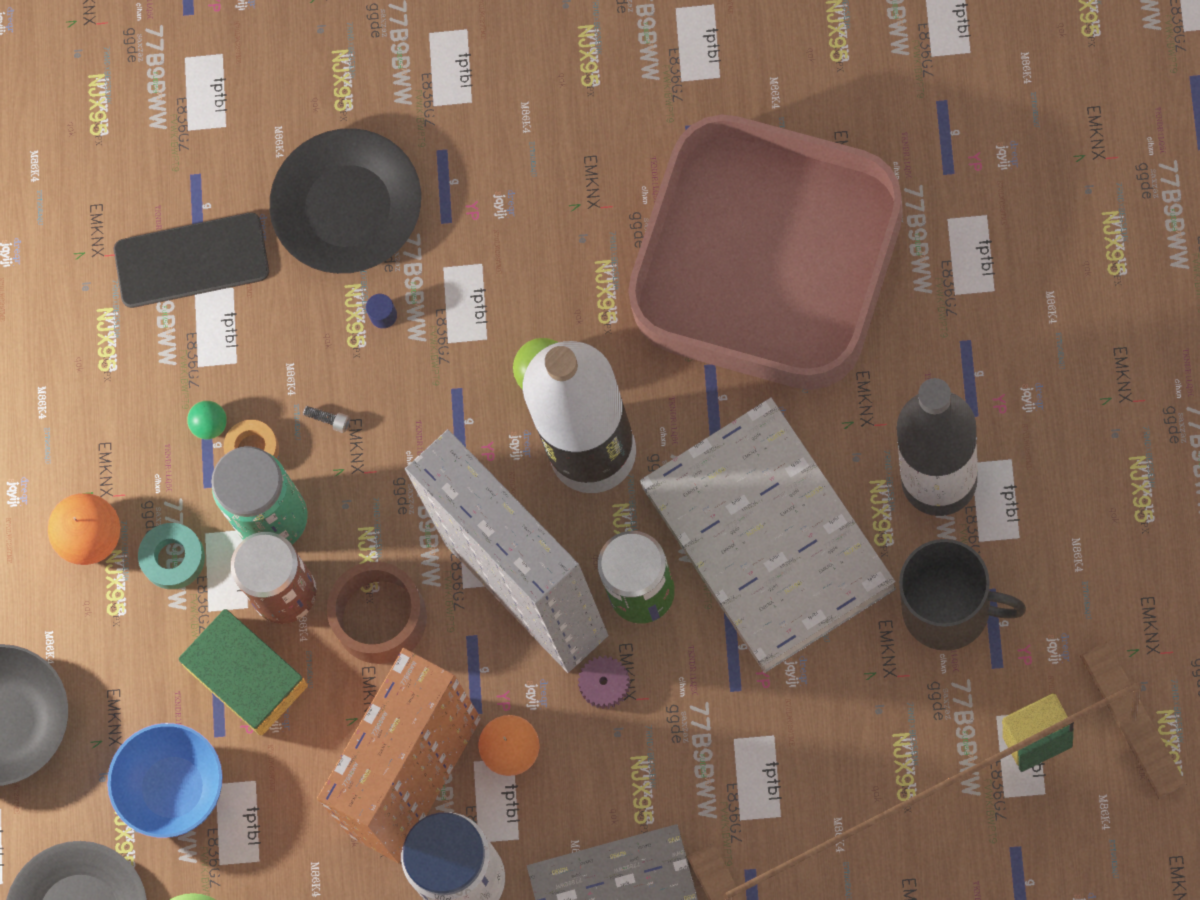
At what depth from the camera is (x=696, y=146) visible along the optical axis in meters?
4.116

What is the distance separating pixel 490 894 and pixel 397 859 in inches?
4.43

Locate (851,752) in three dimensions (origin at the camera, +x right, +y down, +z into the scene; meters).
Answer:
(0.247, 0.297, 3.936)

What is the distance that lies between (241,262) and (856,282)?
2.075 ft

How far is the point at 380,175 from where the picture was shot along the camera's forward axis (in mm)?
4142

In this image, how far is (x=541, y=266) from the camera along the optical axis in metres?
4.104

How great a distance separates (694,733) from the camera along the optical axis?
3.957m

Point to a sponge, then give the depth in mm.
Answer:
[1034, 724], 3809 mm

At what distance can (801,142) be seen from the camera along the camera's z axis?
160.13 inches

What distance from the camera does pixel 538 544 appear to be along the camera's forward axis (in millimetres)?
3718

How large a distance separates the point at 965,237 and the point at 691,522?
411mm

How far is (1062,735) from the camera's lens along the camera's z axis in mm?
3806

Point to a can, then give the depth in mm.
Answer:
[273, 577], 3914 mm

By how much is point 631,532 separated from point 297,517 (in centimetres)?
35.1

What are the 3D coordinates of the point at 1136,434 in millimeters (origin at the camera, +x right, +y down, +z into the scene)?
(535, -15, 3996)

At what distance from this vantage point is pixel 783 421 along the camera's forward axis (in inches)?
157.54
